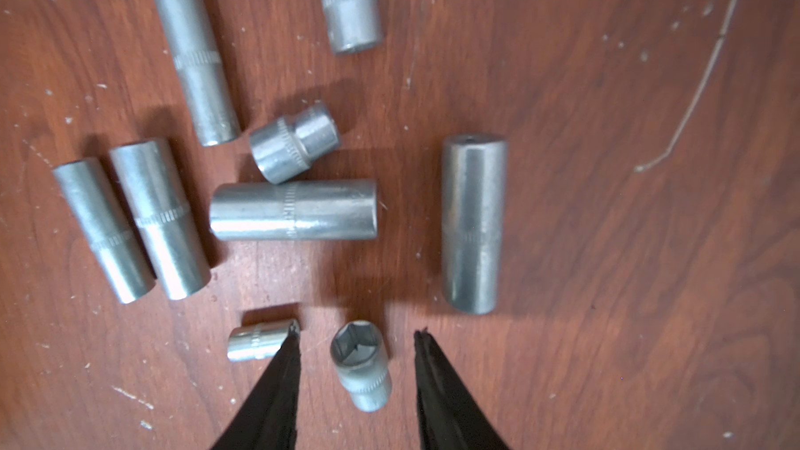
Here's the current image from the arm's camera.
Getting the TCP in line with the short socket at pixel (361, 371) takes 0.001 m left and 0.002 m down.
